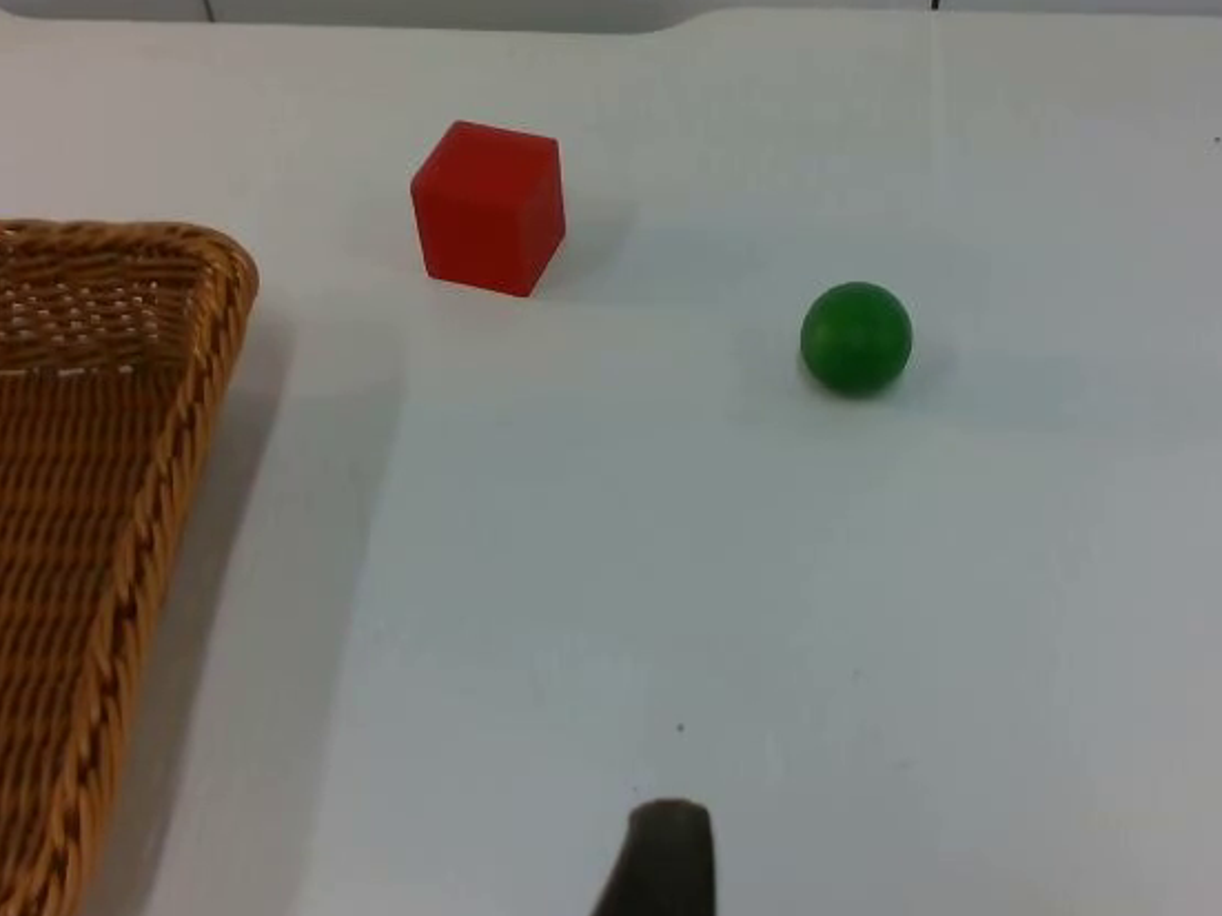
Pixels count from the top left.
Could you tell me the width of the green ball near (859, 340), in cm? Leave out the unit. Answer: 4
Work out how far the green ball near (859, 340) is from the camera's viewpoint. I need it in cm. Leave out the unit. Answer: 51
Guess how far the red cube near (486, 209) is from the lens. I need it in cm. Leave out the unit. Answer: 55
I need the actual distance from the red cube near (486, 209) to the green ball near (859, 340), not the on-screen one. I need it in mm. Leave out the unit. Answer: 161
